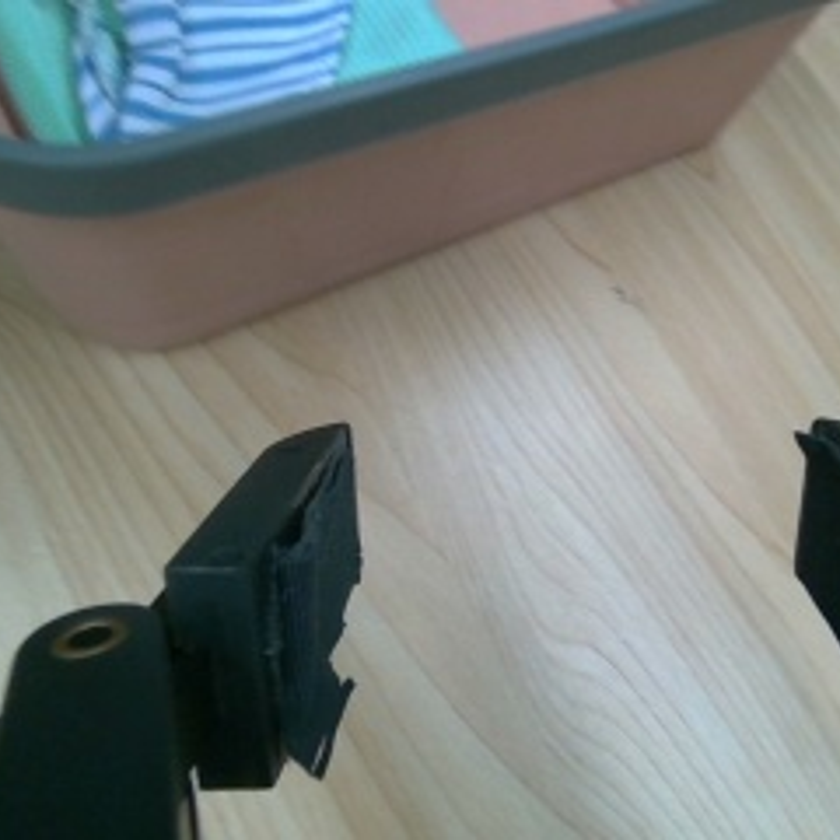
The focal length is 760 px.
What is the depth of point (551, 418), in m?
0.233
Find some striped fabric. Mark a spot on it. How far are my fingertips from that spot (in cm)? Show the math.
Where the fingertips would meet: pixel (576, 463), depth ~ 11.2 cm
Striped fabric: pixel (187, 61), depth ~ 21.3 cm
Forward = object depth - fingertip depth = 21.3 - 11.2 = 10.1 cm
Right of the fingertips ~ -10.2 cm
Down from the fingertips ~ -10.7 cm
Total distance = sqrt(forward**2 + right**2 + down**2) = sqrt(10.1**2 + (-10.2)**2 + (-10.7)**2) = 17.9 cm
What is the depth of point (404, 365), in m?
0.227
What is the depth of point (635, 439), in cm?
23.8
